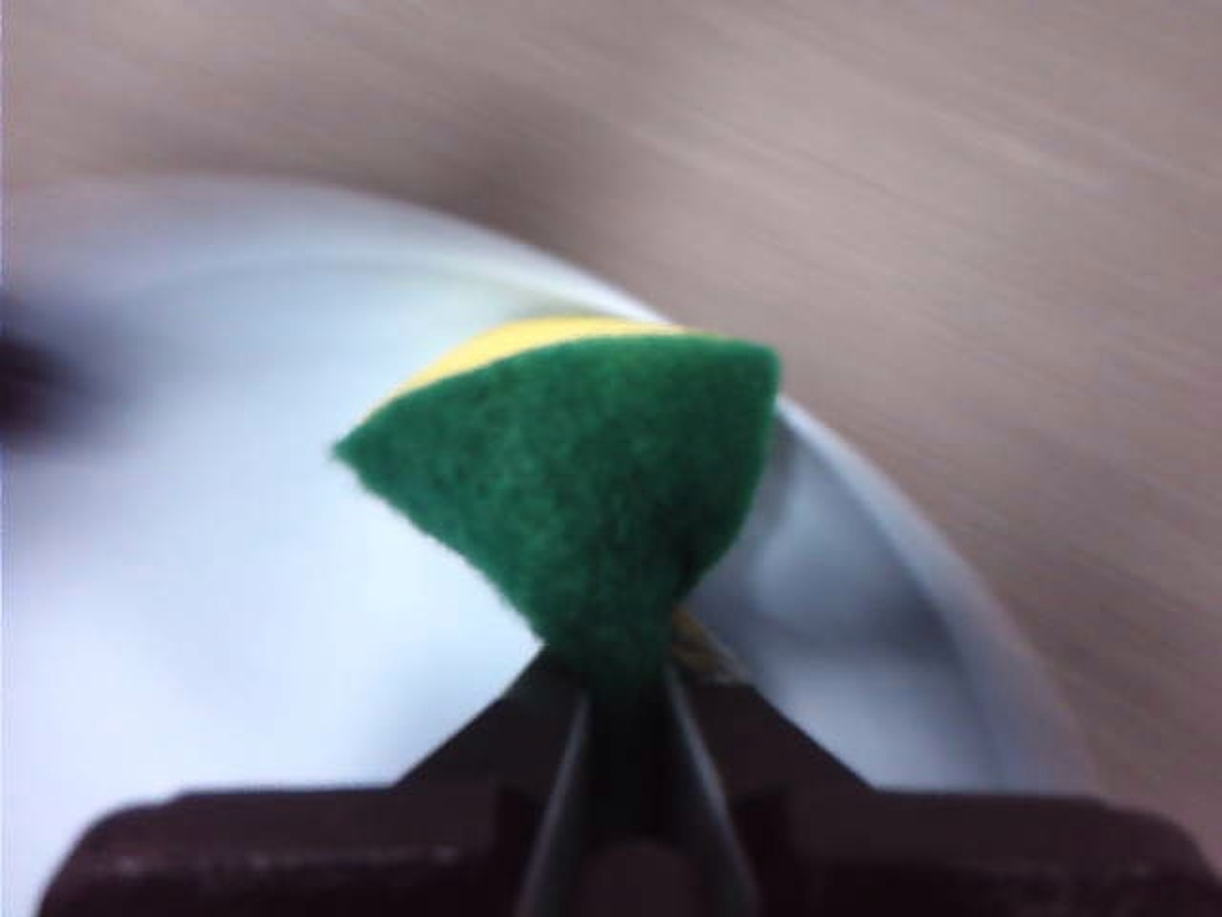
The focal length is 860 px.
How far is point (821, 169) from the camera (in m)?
0.306
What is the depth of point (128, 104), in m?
0.326
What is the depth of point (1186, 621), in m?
0.246
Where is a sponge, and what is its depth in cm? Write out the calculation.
Pixel: (579, 453)
Endpoints: (485, 574), (696, 335)
Apparent size = sqrt((696 - 485)^2 + (574 - 335)^2) = 319 px
Physical size ≈ 4.3 cm
Distance = focal length * physical size / apparent size = 860 * 4.3 / 319 = 11.6 cm
